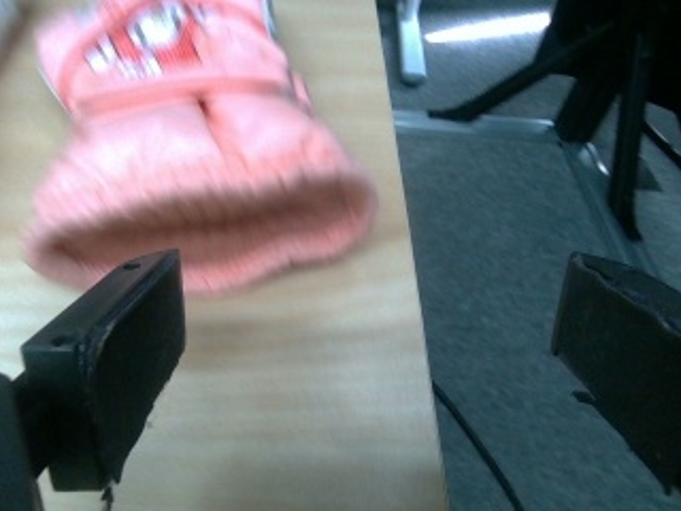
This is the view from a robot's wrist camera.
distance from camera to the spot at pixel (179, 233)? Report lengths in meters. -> 0.139 m
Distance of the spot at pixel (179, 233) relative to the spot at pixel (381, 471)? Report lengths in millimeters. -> 89 mm
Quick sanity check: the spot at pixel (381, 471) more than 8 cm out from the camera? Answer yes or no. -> yes
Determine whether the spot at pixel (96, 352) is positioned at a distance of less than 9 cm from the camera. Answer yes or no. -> yes
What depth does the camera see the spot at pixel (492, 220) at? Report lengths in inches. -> 41.9 in
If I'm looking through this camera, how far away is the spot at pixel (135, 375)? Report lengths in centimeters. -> 7.3 cm
